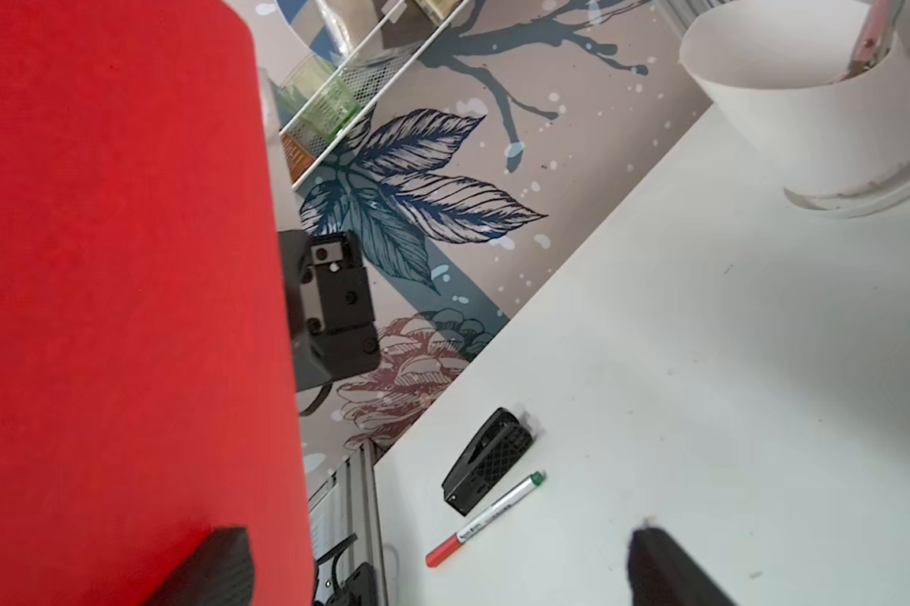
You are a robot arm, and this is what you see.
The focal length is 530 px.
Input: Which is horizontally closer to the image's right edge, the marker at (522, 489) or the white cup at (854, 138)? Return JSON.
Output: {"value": "the white cup"}
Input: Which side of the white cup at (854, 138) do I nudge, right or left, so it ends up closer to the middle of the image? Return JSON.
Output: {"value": "right"}
